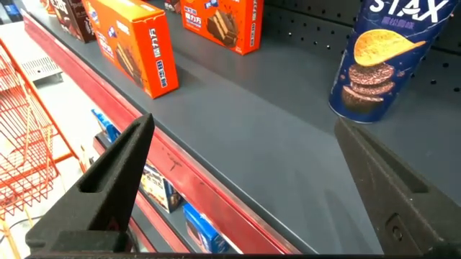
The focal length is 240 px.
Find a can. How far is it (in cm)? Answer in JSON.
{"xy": [399, 24], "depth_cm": 19.9}
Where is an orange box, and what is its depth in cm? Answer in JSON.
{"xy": [226, 20], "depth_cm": 39.6}
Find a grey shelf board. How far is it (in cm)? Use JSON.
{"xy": [247, 116], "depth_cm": 30.5}
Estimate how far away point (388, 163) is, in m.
0.091
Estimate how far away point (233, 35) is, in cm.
40.4
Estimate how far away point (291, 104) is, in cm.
31.7
